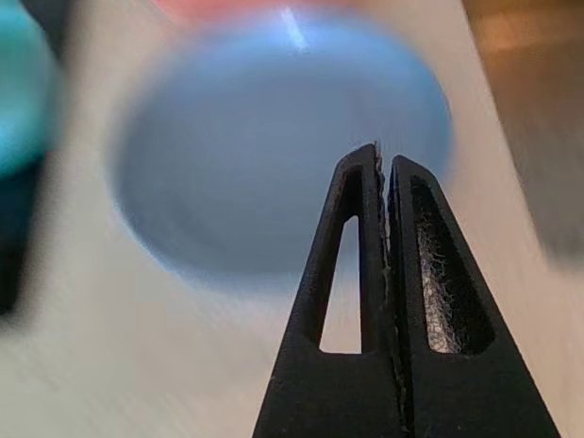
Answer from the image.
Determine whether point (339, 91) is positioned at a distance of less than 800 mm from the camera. yes
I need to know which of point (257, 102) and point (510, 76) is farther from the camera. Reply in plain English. My answer is point (510, 76).
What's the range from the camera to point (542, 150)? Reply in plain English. The camera is 622 mm from point (542, 150).
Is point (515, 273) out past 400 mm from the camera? no
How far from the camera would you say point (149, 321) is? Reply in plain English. The depth is 344 mm.
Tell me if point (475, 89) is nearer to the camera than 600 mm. yes
